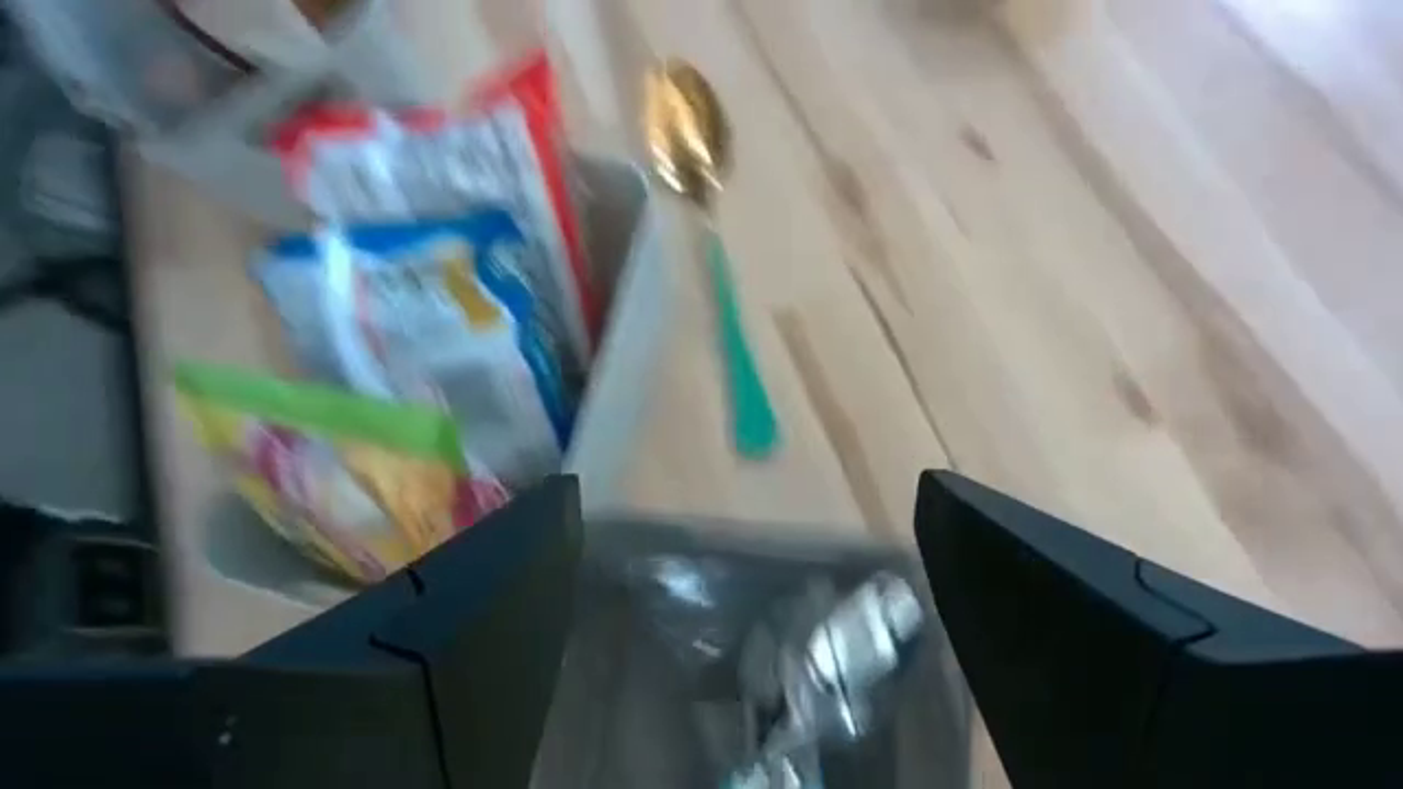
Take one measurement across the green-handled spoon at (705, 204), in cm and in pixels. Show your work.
Actual span ≈ 20.2 cm
Edge pixels: (669, 60), (768, 455)
Span in the image = sqrt((768 - 669)^2 + (455 - 60)^2) = 407 px
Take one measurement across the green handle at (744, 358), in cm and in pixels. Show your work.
Actual span ≈ 10.1 cm
Edge pixels: (727, 254), (760, 456)
Span in the image = sqrt((760 - 727)^2 + (456 - 254)^2) = 205 px
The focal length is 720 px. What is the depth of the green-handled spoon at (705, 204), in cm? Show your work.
Depth = focal length * actual span / span in the image = 720 * 20.2 / 407 = 35.7 cm
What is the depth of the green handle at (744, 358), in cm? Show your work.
Depth = focal length * actual span / span in the image = 720 * 10.1 / 205 = 35.5 cm
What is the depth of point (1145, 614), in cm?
6.6
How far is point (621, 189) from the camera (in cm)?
29.2
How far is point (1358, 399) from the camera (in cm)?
29.1
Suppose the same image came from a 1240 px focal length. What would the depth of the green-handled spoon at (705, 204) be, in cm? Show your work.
Depth = focal length * actual span / span in the image = 1240 * 20.2 / 407 = 61.5 cm
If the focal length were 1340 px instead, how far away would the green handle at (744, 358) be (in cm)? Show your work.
Depth = focal length * actual span / span in the image = 1340 * 10.1 / 205 = 66.0 cm
